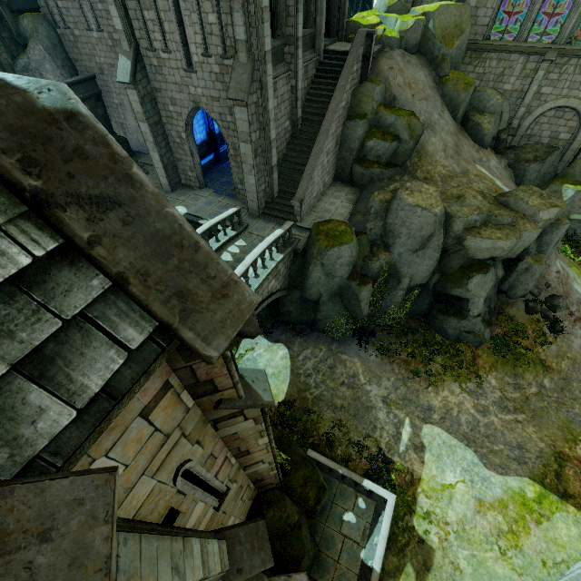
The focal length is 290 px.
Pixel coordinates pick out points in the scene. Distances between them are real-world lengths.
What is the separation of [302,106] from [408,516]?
2134 cm

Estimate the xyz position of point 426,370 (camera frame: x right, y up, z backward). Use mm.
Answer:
(7833, -4637, -16766)

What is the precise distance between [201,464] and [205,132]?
67.9 ft

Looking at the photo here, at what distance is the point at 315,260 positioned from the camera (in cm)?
1472

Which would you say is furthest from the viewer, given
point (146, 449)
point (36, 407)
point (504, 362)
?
point (504, 362)

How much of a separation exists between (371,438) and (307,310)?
748cm

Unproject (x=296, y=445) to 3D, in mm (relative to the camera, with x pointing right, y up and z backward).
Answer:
(268, -7018, -13172)

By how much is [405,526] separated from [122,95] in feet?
98.7

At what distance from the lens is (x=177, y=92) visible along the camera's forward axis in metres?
14.9

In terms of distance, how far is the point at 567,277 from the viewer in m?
18.8

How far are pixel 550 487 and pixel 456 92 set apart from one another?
2210 centimetres

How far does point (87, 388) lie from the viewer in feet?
7.05

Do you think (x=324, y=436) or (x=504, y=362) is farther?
(x=504, y=362)

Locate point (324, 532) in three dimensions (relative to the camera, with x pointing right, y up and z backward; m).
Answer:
(1.32, -9.36, -11.23)

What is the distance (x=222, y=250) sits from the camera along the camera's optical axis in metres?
14.5

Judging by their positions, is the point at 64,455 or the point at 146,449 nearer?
the point at 64,455

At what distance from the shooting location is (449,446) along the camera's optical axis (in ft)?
47.0

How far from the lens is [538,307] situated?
17.3 metres

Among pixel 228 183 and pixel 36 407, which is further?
pixel 228 183

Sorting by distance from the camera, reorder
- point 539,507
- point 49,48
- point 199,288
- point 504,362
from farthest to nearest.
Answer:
1. point 49,48
2. point 504,362
3. point 539,507
4. point 199,288

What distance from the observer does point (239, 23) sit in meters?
11.1

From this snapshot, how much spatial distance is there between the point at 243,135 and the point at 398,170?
9.92m

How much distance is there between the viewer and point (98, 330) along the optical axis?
2.28 m
